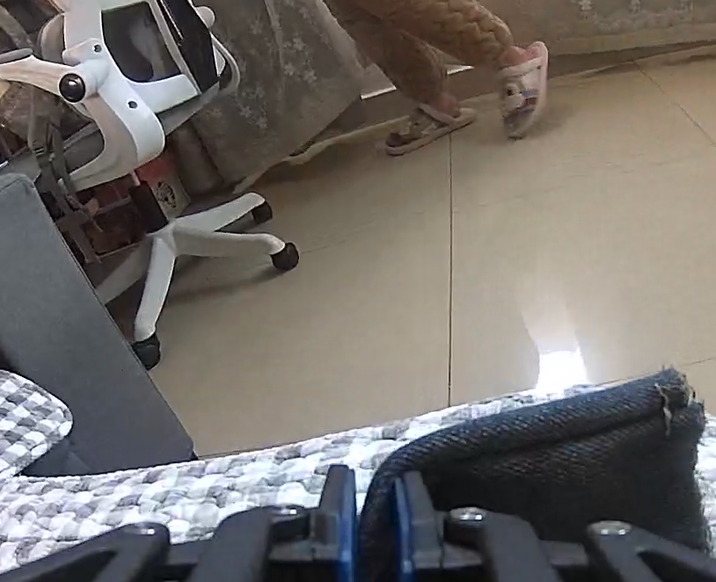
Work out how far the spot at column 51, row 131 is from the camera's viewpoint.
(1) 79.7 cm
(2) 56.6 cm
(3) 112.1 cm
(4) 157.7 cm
(3)

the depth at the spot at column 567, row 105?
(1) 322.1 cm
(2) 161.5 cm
(2)

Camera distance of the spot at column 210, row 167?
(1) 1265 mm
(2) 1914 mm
(2)

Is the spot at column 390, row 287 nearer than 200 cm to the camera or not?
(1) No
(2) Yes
(2)

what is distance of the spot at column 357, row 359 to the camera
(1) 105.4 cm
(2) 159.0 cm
(1)

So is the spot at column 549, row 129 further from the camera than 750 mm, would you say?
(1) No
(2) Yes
(2)

